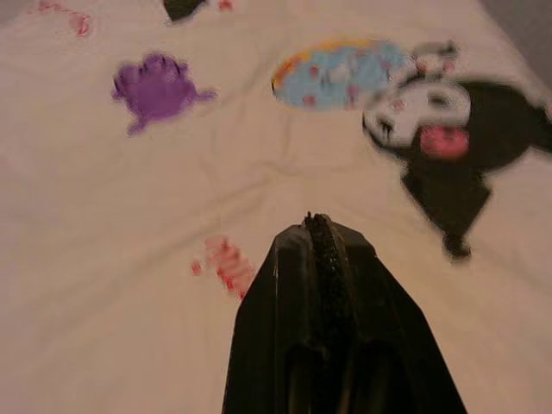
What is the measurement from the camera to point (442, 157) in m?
0.282

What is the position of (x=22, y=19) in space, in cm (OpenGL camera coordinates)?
(-36.1, 26.9, -51.5)

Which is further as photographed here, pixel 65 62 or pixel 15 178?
pixel 65 62

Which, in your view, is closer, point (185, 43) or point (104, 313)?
point (104, 313)

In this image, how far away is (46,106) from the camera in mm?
378

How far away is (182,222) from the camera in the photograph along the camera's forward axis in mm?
273

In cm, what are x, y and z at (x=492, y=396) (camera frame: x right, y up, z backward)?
(11.2, -9.7, -18.2)

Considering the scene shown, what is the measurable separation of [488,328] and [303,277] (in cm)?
18.2

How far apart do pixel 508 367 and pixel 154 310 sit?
0.678 ft

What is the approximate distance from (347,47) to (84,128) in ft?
0.958

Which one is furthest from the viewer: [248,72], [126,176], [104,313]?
[248,72]

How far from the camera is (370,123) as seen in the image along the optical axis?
31.8 cm

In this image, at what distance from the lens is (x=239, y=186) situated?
0.291m

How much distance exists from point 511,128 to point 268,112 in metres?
0.210

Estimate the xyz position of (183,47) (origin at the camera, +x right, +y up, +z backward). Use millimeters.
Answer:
(-109, 190, -426)

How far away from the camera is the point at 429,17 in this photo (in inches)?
15.91

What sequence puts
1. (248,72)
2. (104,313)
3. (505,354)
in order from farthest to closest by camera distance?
(248,72)
(104,313)
(505,354)

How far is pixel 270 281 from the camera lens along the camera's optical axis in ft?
0.247

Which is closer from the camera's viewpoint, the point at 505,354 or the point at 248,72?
the point at 505,354

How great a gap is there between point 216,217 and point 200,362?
0.345ft

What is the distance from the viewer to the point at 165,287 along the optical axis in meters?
0.240

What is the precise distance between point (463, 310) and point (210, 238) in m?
0.172

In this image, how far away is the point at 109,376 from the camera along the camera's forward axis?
0.206m
